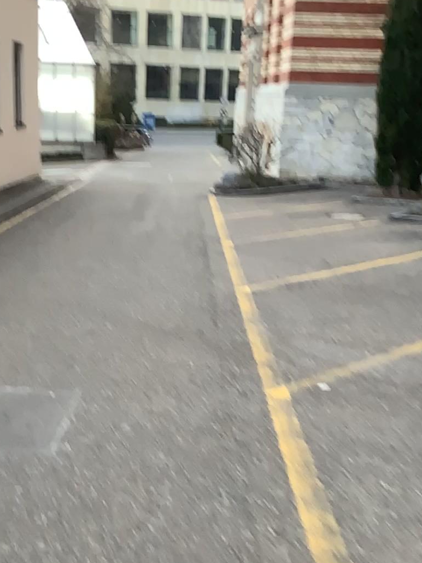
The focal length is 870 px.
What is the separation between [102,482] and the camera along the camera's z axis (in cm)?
375

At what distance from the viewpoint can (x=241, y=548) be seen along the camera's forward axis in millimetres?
3210

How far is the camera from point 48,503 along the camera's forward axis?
11.6 ft

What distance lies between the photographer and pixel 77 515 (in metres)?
3.43

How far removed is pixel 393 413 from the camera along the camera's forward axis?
4798mm

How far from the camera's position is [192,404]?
4752 mm
